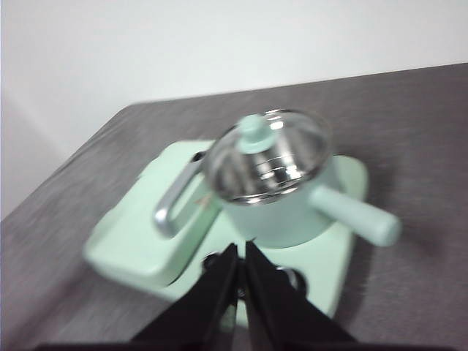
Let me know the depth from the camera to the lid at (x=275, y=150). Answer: Approx. 38.5 cm.
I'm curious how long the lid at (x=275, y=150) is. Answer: Approx. 15.2 cm.
